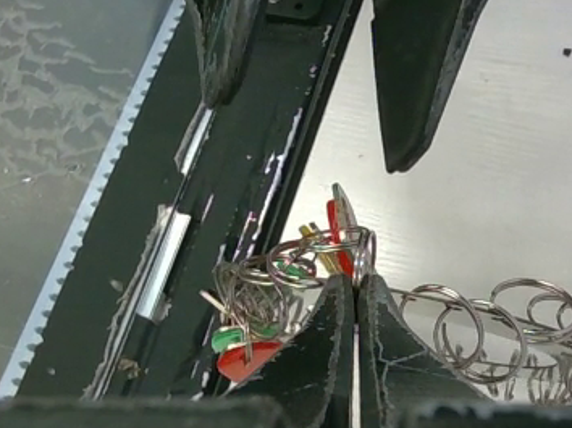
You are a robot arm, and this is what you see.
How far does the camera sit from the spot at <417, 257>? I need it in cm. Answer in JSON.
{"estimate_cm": 37}
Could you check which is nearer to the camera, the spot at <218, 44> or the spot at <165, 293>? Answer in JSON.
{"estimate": "spot at <218, 44>"}
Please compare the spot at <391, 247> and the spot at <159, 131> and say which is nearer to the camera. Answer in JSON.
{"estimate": "spot at <391, 247>"}
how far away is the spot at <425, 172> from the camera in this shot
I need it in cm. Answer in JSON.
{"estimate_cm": 39}
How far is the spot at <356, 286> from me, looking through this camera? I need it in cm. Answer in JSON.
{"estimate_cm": 13}
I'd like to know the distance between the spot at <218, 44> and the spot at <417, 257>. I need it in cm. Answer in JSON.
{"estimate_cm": 26}
